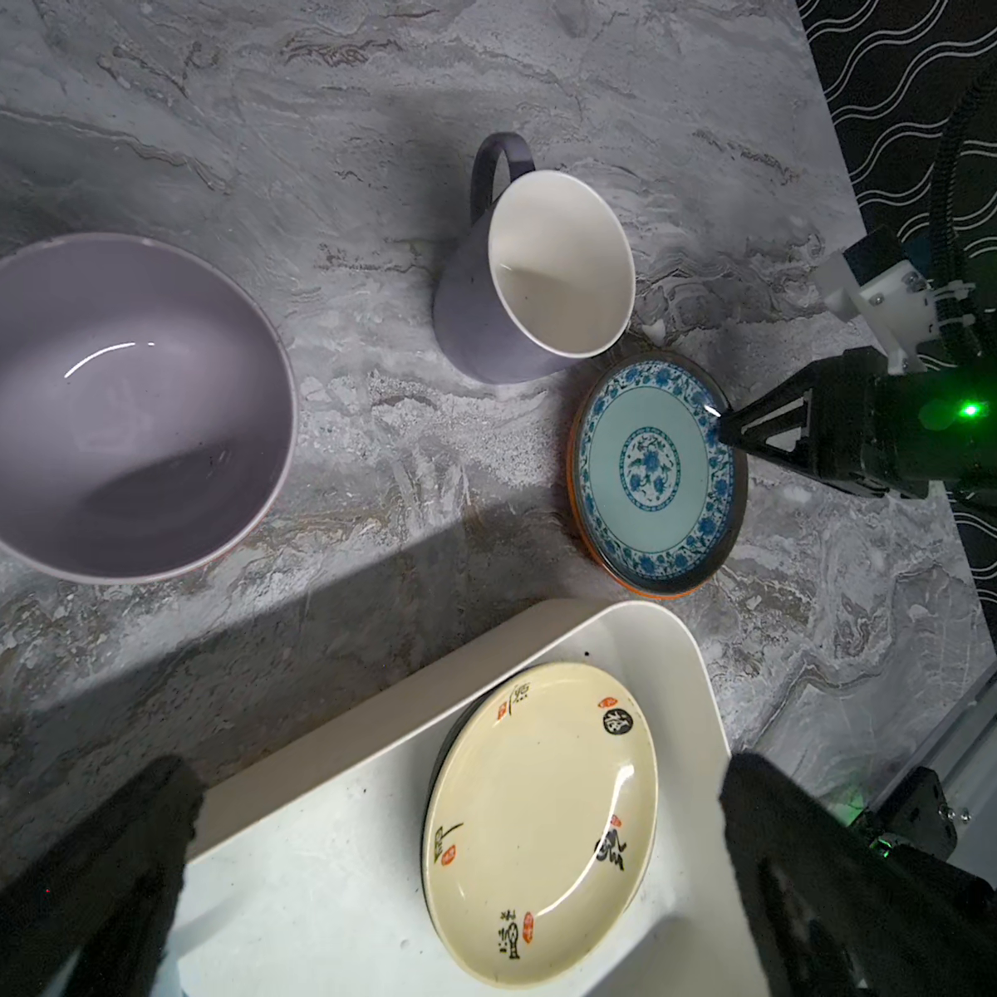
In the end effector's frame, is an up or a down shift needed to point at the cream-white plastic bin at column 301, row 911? down
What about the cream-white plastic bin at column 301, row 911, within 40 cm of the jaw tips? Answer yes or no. yes
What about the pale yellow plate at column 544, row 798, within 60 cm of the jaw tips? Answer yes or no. yes
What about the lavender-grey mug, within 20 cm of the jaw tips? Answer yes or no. no
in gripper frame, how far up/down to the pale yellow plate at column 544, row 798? down by 21.9 cm
